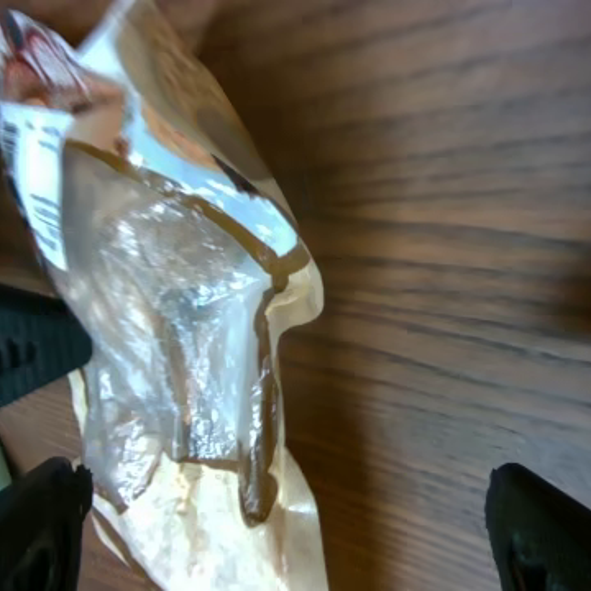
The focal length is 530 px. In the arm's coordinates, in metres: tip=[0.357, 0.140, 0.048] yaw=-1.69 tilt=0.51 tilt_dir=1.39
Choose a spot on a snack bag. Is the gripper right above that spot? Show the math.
Snack bag: pixel (183, 270)
Going straight down, the gripper lands at: (396, 361)
Gap right in the picture ≈ -0.045 m
Gap up in the picture ≈ 0.025 m
Picture right, in the arm's axes = (cos(yaw), sin(yaw)) = (cos(-1.69), sin(-1.69)) = (-0.119, -0.993)
Picture up, in the arm's axes = (-sin(yaw), cos(yaw)) = (0.993, -0.119)
Move = gap right × picture right + gap up × picture up = -0.045 × (-0.119, -0.993) + 0.025 × (0.993, -0.119) = (0.030, 0.042) m
Goal = tip + move = (0.357, 0.140) + (0.030, 0.042) = (0.387, 0.182) m
Length of the move = √(0.030² + 0.042²) = 0.052 m
Lined up (within 0.02 m)? 0.052 ≥ 0.02, so no
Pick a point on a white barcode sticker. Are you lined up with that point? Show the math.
White barcode sticker: pixel (33, 125)
Going straight down, the gripper lands at: (396, 361)
Gap right in the picture ≈ -0.094 m
Gap up in the picture ≈ 0.055 m
Picture right, in the arm's axes = (cos(yaw), sin(yaw)) = (cos(-1.69), sin(-1.69)) = (-0.119, -0.993)
Picture up, in the arm's axes = (-sin(yaw), cos(yaw)) = (0.993, -0.119)
Move = gap right × picture right + gap up × picture up = -0.094 × (-0.119, -0.993) + 0.055 × (0.993, -0.119) = (0.066, 0.087) m
Goal = tip + move = (0.357, 0.140) + (0.066, 0.087) = (0.423, 0.227) m
Length of the move = √(0.066² + 0.087²) = 0.109 m
Lined up (within 0.02 m)? 0.109 ≥ 0.02, so no
